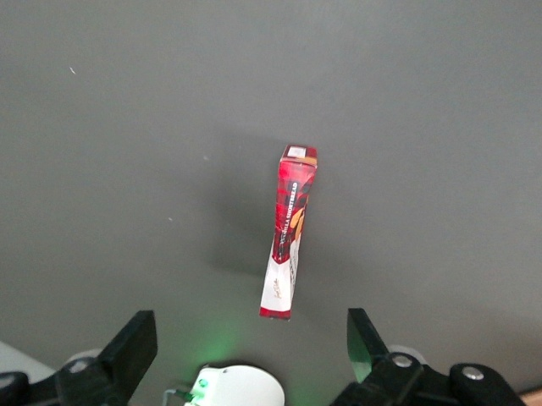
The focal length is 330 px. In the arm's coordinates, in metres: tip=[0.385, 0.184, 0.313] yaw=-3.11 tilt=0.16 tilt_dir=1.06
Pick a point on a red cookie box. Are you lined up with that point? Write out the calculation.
Red cookie box: at (290, 232)
Spot straight below the gripper: (277, 196)
Error right in the image ≈ 0.014 m
Error up in the image ≈ -0.043 m
Image right, in the arm's axes = (cos(yaw), sin(yaw)) = (cos(-3.11), sin(-3.11)) = (-1.000, -0.032)
Image up, in the arm's axes = (-sin(yaw), cos(yaw)) = (0.032, -1.000)
Move = error right * image right + error up * image up = 0.014 * (-1.000, -0.032) + (-0.043) * (0.032, -1.000) = (-0.015, 0.043) m
New position = tip + move = (0.385, 0.184) + (-0.015, 0.043) = (0.370, 0.227) m
Distance to move = sqrt((-0.015)^2 + 0.043^2) = 0.046 m
Lined up (within 0.02 m)? 0.046 >= 0.02, so no
